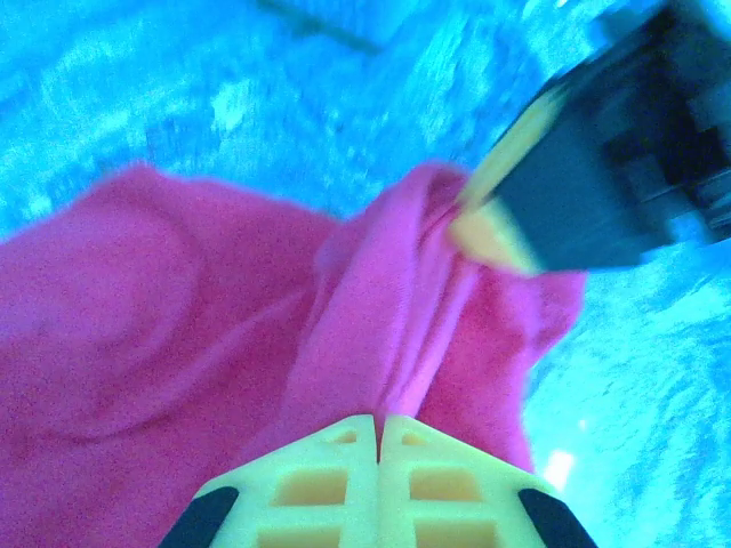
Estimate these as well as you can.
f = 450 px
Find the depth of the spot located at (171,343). It's 9 inches away.
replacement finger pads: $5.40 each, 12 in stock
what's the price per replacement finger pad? $5.40 each
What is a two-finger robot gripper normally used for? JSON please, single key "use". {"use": "grasping, holding and moving objects"}
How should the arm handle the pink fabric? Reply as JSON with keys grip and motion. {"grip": "pinch a fold firmly between the fingertips", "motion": "lift slowly and avoid yanking so it doesn't stretch or slip"}
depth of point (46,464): The depth is 8 inches.
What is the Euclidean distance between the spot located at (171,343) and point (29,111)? approx 8 inches
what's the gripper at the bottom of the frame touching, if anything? a fold of pink cloth
